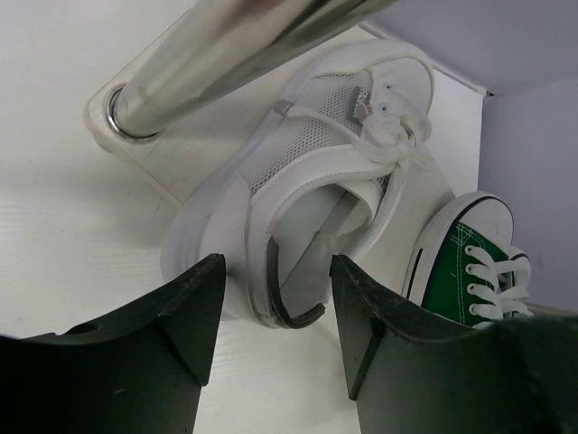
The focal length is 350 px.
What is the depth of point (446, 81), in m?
0.469
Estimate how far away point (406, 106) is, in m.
0.207
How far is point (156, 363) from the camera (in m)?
0.076
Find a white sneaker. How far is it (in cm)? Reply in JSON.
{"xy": [341, 174], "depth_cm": 16.4}
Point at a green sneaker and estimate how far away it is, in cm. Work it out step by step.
Position in the image: (468, 276)
Endpoints: (418, 240), (530, 277)
Size in the image = √((530 − 418)² + (277 − 240)²) = 118 px
True size ≈ 10.2 cm
Distance from the camera = focal length × true size ÷ size in the image = 350 × 10.2 ÷ 118 = 30.3 cm
